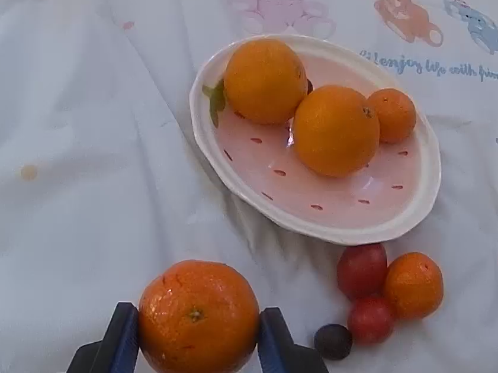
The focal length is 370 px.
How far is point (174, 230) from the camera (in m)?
0.21
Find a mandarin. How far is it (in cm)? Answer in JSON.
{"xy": [199, 322], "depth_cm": 10.5}
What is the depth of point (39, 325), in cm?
17.0
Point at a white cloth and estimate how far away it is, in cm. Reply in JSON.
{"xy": [52, 176], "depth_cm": 20.3}
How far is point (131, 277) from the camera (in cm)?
19.0
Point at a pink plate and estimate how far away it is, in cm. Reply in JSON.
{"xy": [427, 190], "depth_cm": 22.2}
